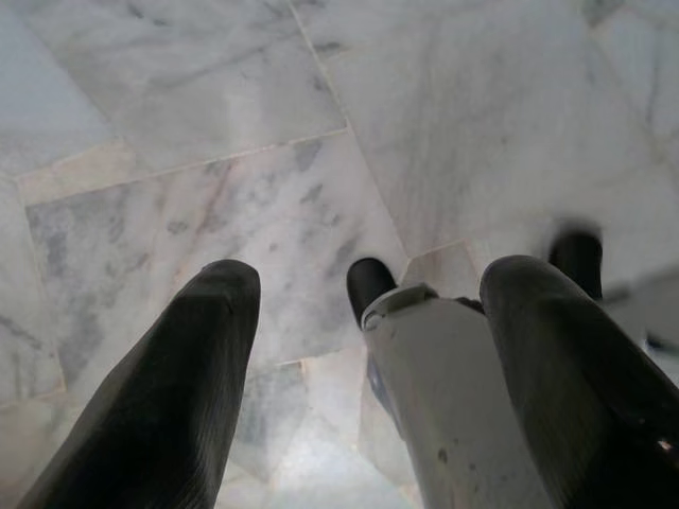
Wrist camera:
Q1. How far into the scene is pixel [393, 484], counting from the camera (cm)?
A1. About 64.5 cm

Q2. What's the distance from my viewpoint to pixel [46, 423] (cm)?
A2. About 65.5 cm

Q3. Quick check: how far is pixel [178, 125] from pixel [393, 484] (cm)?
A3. About 62.8 cm

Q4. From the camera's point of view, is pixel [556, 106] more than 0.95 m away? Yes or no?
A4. No

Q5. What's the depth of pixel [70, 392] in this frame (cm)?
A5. About 65.2 cm

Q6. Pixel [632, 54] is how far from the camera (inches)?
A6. About 24.3 in

